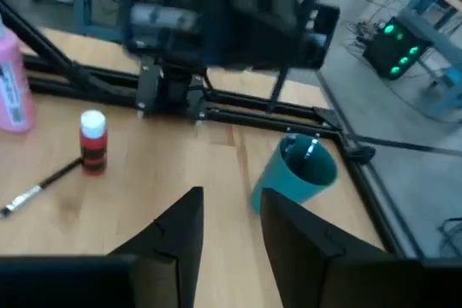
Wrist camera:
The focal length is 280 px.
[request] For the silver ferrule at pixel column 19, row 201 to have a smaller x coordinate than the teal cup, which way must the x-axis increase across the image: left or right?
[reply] right
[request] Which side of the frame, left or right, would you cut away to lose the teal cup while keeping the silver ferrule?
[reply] right
